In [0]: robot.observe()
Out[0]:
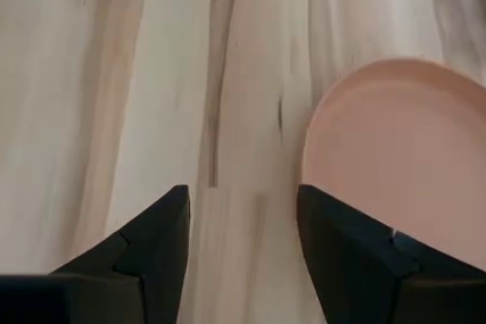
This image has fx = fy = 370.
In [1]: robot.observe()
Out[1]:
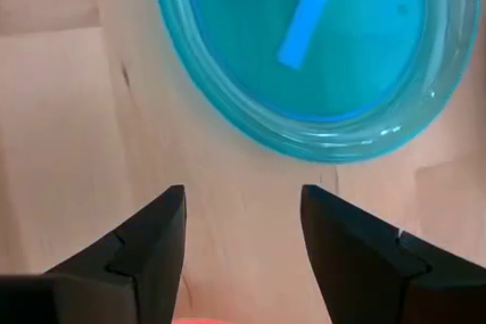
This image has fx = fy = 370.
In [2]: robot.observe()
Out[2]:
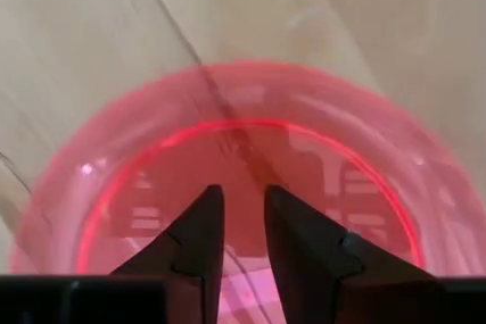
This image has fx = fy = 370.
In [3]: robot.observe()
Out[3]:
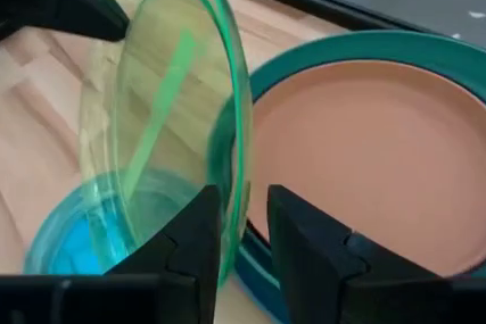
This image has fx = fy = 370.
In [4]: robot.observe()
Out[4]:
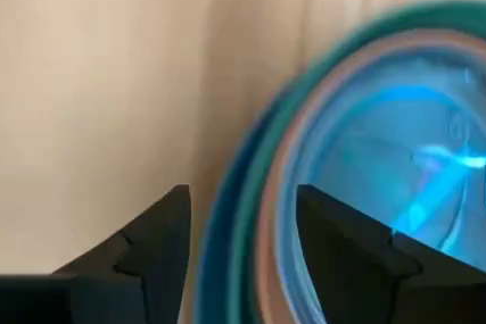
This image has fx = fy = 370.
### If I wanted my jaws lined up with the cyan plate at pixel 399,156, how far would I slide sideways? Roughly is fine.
right 8 centimetres

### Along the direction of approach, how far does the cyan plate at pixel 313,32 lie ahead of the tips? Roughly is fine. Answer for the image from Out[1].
8 centimetres

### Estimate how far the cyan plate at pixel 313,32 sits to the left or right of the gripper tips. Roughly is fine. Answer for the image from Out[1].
right 4 centimetres

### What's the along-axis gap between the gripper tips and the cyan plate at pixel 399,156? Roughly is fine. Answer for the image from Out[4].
8 centimetres

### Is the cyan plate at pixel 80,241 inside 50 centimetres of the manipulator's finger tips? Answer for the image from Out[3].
yes

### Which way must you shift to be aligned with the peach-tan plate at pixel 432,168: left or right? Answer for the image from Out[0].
right

